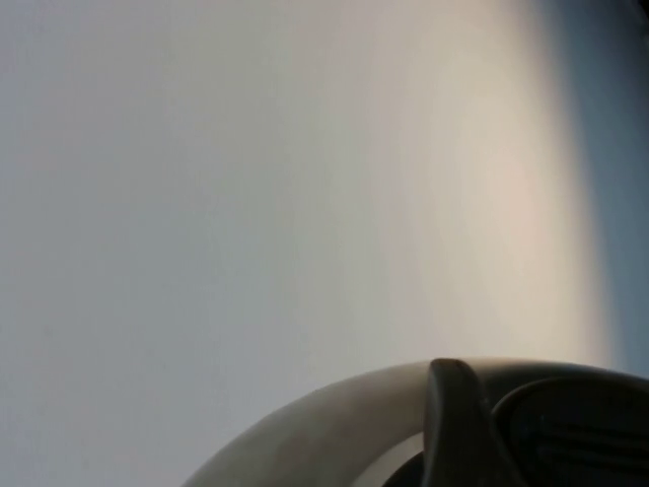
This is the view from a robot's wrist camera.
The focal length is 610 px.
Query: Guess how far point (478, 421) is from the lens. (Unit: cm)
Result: About 8.7 centimetres
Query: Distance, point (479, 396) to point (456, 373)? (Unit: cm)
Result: About 0.8 centimetres
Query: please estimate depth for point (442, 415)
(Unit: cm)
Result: About 8.9 centimetres
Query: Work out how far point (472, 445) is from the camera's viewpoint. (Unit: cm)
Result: About 8.1 centimetres
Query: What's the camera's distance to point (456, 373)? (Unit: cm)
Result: About 10.2 centimetres
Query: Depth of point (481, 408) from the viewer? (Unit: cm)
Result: About 9.1 centimetres
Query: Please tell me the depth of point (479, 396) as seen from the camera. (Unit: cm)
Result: About 9.5 centimetres
